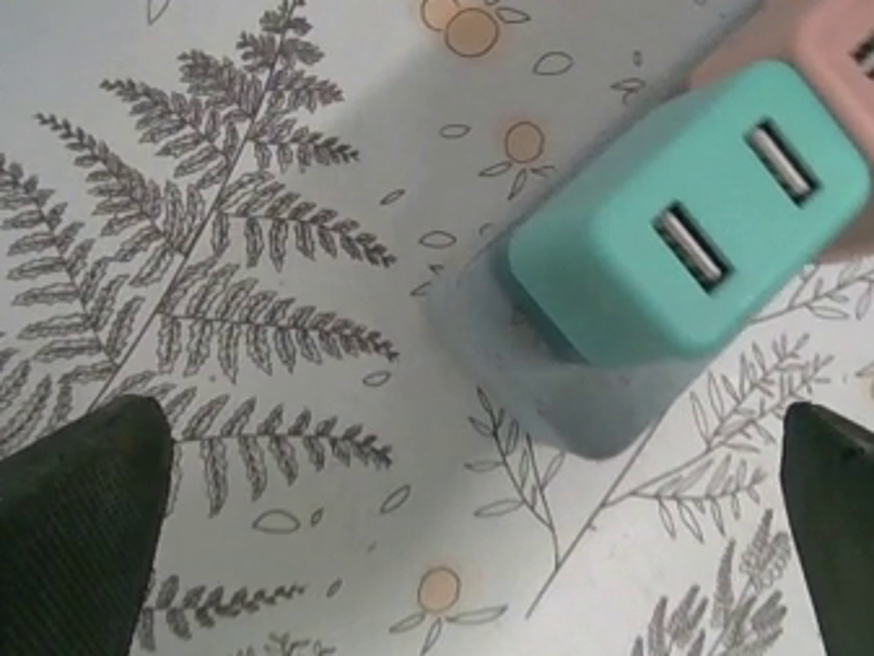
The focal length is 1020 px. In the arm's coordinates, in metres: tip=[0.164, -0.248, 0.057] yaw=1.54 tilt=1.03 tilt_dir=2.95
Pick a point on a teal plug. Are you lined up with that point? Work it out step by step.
Teal plug: pixel (647, 263)
Spot straight below the gripper: (408, 422)
Gap right in the image ≈ 0.016 m
Gap up in the image ≈ 0.021 m
Image right, in the arm's axes = (cos(yaw), sin(yaw)) = (cos(1.54), sin(1.54)) = (0.031, 1.000)
Image up, in the arm's axes = (-sin(yaw), cos(yaw)) = (-1.000, 0.031)
Move = gap right × image right + gap up × image up = 0.016 × (0.031, 1.000) + 0.021 × (-1.000, 0.031) = (-0.021, 0.017) m
Goal = tip + move = (0.164, -0.248) + (-0.021, 0.017) = (0.143, -0.231) m
Distance to move = √((-0.021)² + 0.017²) = 0.027 m
Lined up (within 0.02 m)? 0.027 ≥ 0.02, so no
